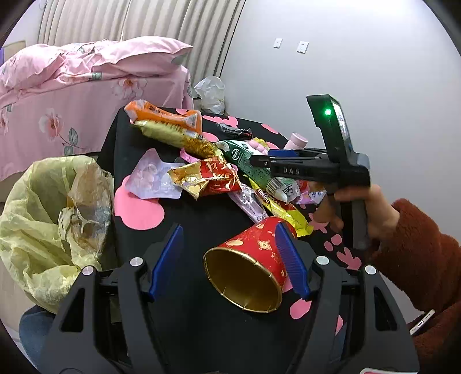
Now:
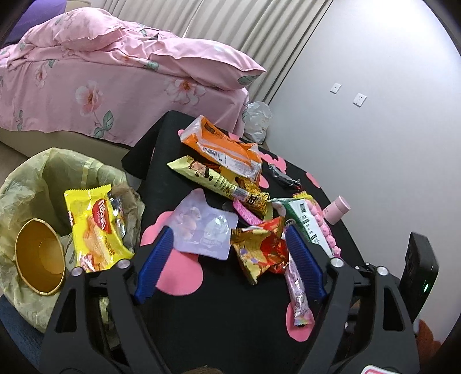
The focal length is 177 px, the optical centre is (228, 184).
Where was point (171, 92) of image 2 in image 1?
[118, 92]
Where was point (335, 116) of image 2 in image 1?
[283, 68]
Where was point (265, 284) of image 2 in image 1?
[223, 211]
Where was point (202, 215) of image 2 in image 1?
[158, 169]
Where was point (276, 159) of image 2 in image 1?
[226, 118]
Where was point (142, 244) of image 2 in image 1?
[114, 201]
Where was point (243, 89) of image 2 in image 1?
[181, 68]
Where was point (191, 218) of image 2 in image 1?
[149, 173]
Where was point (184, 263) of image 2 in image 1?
[147, 206]
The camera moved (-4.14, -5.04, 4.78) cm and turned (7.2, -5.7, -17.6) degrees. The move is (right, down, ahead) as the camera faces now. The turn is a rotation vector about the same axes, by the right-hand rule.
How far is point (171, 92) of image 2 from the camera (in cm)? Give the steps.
Same point in image 1: (118, 92)
Lens distortion: too large to triangulate
Depth ~ 41.5 cm
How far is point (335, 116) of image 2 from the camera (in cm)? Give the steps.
Same point in image 1: (283, 68)
Lens distortion: too large to triangulate
Depth ~ 102.8 cm
